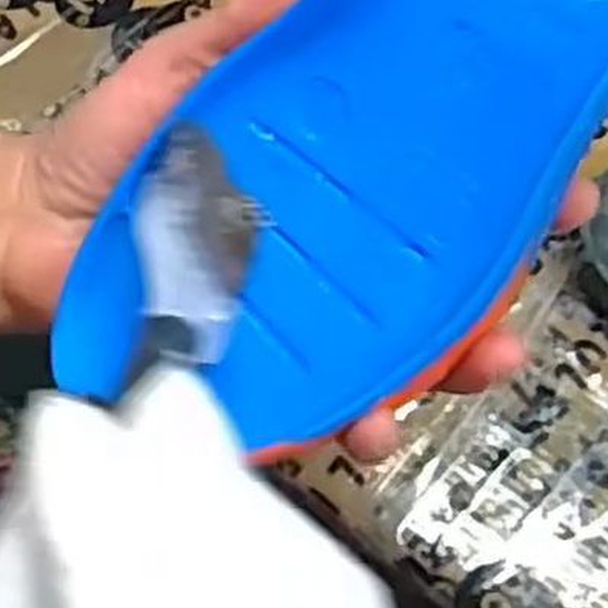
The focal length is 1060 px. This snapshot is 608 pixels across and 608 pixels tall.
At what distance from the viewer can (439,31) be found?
0.245 meters

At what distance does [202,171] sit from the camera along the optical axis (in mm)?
261

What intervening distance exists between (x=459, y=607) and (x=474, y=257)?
0.162 meters

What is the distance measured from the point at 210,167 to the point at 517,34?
0.081 meters

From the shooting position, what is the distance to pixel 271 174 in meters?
0.267

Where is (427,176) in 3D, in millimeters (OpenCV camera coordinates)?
(30, -31, 255)

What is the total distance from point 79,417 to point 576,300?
0.243 meters

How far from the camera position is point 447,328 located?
0.830 ft

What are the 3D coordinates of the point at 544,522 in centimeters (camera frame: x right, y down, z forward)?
(8.5, 7.7, 37.1)

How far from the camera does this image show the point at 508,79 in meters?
0.242

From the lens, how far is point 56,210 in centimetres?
28.8

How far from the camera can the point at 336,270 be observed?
26.5 centimetres

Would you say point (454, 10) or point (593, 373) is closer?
point (454, 10)

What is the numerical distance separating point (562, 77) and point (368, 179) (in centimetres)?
5.3

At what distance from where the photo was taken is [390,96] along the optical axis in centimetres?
25.4

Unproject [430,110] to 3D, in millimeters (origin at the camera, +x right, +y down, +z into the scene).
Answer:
(30, -47, 251)

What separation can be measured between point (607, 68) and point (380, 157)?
0.190 feet

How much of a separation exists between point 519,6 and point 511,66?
14mm

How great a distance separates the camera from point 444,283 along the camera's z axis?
25.4 centimetres
